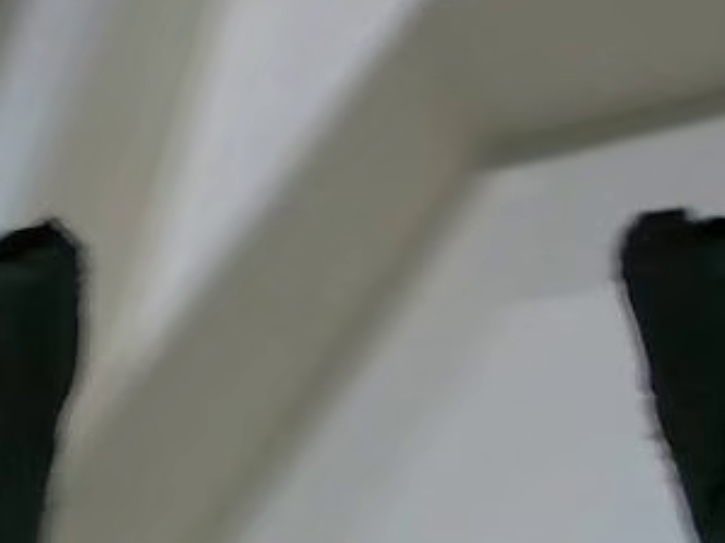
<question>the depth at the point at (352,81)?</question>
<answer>159 millimetres</answer>
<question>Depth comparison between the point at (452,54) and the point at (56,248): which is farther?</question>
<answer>The point at (452,54)</answer>
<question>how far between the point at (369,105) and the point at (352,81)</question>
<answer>5 millimetres</answer>
